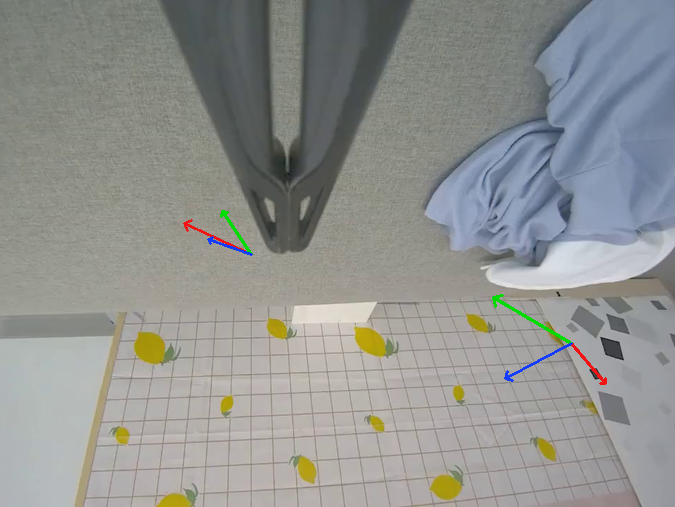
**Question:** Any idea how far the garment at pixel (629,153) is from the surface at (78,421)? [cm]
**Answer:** about 122.0 cm

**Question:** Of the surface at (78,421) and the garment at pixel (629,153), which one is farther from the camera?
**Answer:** the surface at (78,421)

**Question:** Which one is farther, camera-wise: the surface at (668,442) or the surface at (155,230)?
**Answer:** the surface at (668,442)

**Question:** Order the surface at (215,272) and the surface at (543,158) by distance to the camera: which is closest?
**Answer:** the surface at (543,158)

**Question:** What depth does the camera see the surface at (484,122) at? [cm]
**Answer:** about 26.0 cm

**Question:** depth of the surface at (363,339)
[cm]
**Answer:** about 96.3 cm

